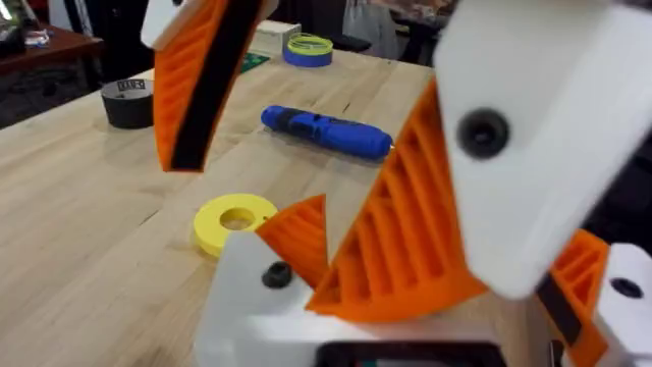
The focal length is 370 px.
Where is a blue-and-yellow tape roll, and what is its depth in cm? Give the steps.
Position in the image: (309, 50)
Edges: (283, 47), (331, 53)
Apparent size = sqrt((331 - 283)^2 + (53 - 47)^2) = 48 px
True size ≈ 11.4 cm
Distance from the camera = focal length * true size / apparent size = 370 * 11.4 / 48 = 87.9 cm
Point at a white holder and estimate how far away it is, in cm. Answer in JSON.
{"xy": [271, 40], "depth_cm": 88.9}
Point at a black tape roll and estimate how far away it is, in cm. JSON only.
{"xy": [128, 102], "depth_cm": 54.3}
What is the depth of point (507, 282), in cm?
7.9
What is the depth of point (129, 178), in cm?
46.5
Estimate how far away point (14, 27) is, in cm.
105.5
